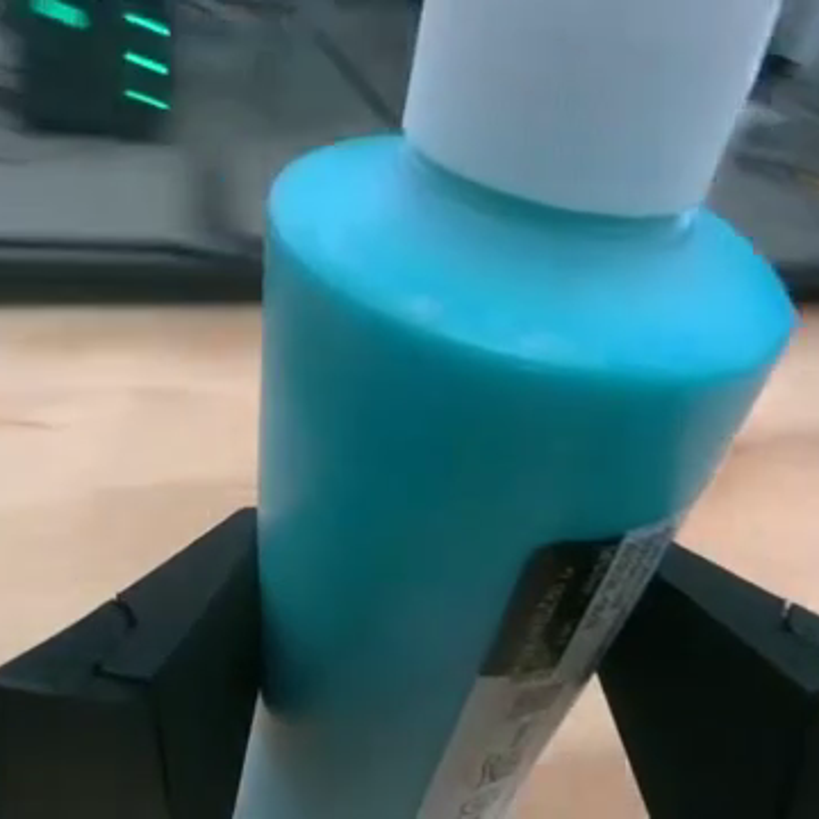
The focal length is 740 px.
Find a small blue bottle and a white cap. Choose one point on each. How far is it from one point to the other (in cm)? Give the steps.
Small blue bottle: at (531, 319), depth ≈ 5.2 cm
White cap: at (576, 98), depth ≈ 5.1 cm
Gap in the image plane ≈ 1.6 cm
Depth gap = 5.2 - 5.1 = 0.1 cm
Total distance = sqrt(gap in the image plane^2 + depth gap^2) = sqrt(1.6^2 + 0.1^2) = 1.6 cm
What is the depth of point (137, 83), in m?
2.434
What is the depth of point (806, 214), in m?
3.217
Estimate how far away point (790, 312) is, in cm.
6.2
